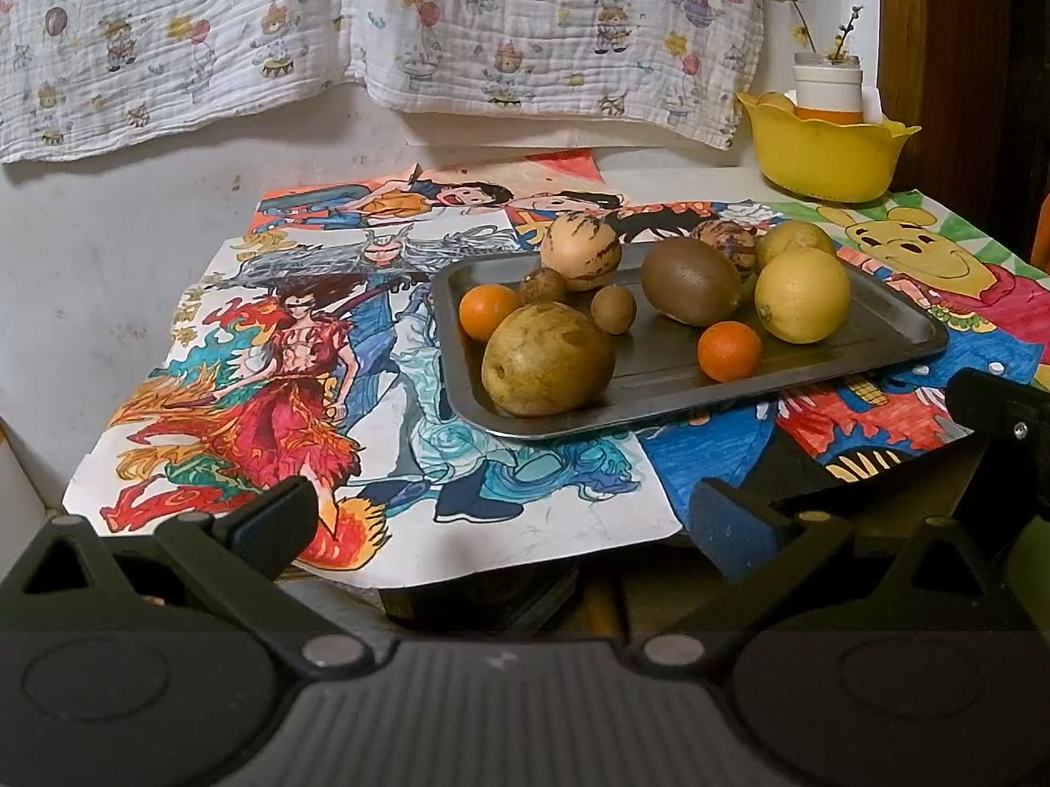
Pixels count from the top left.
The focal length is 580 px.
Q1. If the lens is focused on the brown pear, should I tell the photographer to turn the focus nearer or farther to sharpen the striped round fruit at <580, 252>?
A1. Farther.

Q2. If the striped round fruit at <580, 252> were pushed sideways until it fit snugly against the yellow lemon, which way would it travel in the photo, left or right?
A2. Right.

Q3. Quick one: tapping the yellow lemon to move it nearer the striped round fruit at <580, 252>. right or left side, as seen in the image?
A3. Right.

